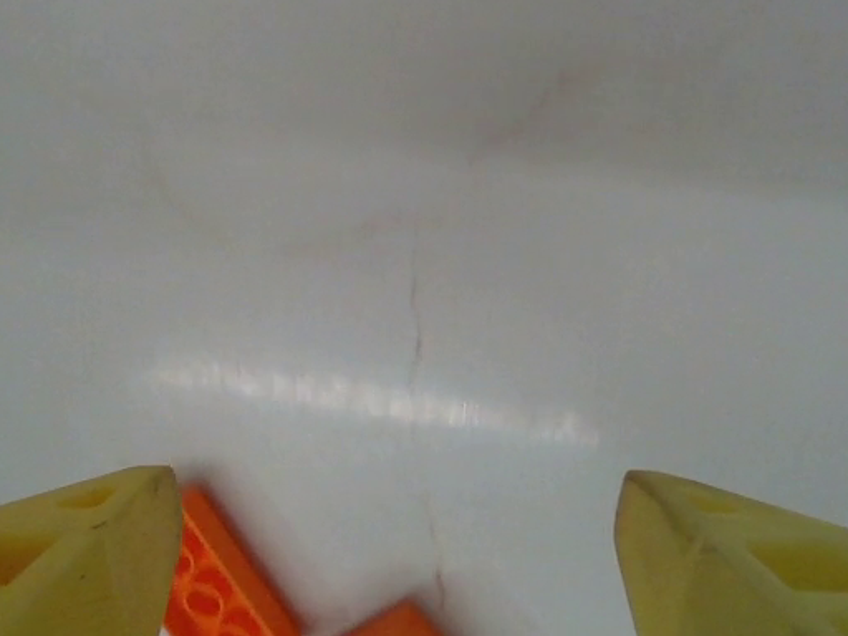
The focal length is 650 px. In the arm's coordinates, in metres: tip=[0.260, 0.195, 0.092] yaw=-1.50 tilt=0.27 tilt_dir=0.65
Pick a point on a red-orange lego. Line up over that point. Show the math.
Red-orange lego: pixel (226, 620)
Where the gripper would land: (444, 325)
Gap right in the image ≈ -0.063 m
Gap up in the image ≈ -0.095 m
Image right, in the arm's axes = (cos(yaw), sin(yaw)) = (cos(-1.50), sin(-1.50)) = (0.071, -0.997)
Image up, in the arm's axes = (-sin(yaw), cos(yaw)) = (0.997, 0.071)
Move = gap right × image right + gap up × image up = -0.063 × (0.071, -0.997) + (-0.095) × (0.997, 0.071) = (-0.099, 0.056) m
New position = tip + move = (0.260, 0.195) + (-0.099, 0.056) = (0.161, 0.251) m
Distance to move = √((-0.099)² + 0.056²) = 0.114 m
Lined up before moving (within 0.02 m)? 0.114 ≥ 0.02, so no
